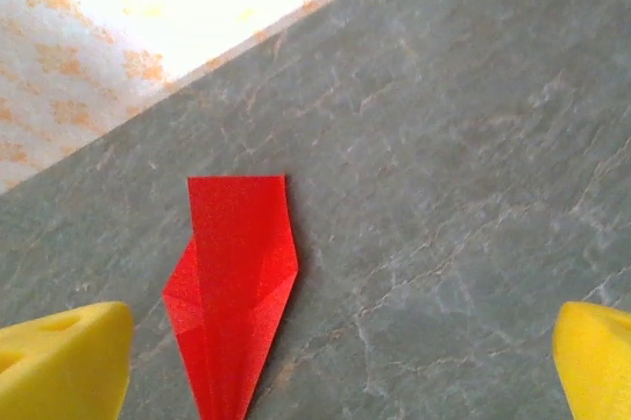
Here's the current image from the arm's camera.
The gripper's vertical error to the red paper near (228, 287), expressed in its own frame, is 150 mm down.
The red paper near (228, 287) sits 244 mm from the gripper's fingertips.
